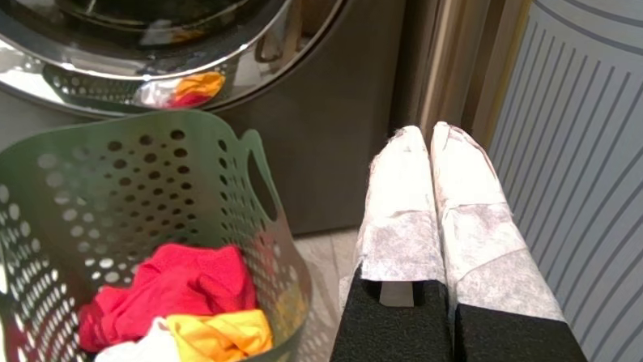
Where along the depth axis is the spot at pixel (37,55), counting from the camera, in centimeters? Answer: about 64.4 cm
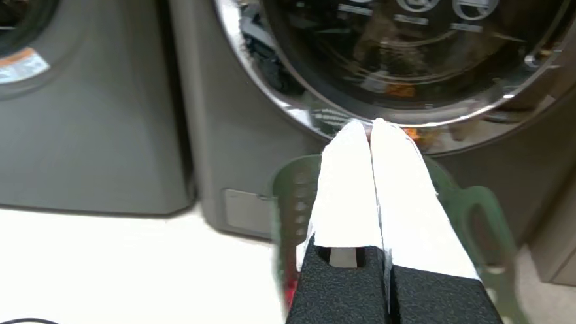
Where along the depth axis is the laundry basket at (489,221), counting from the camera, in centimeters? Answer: about 51.6 cm
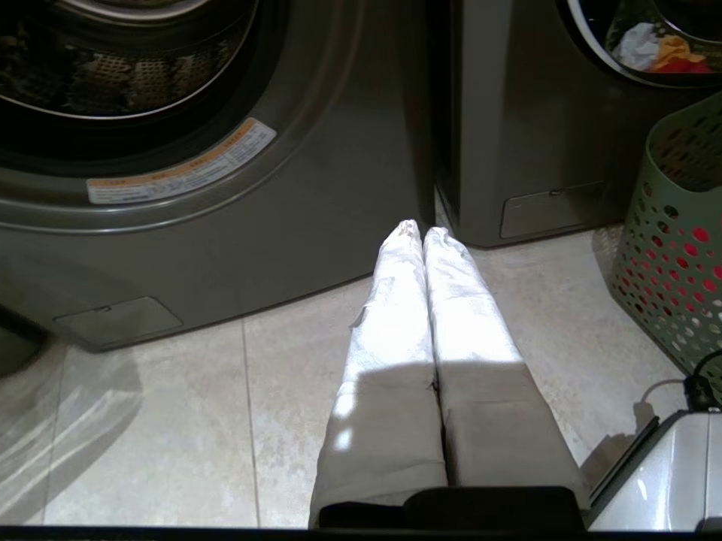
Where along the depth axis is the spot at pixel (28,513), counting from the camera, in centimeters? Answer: about 75.1 cm
